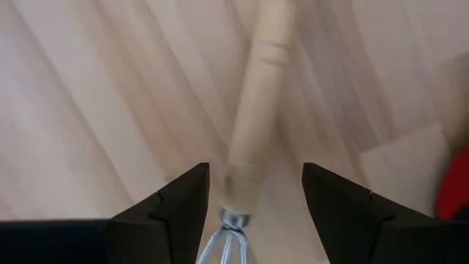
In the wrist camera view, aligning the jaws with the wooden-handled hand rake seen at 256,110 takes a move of 1 mm left and 30 mm up.
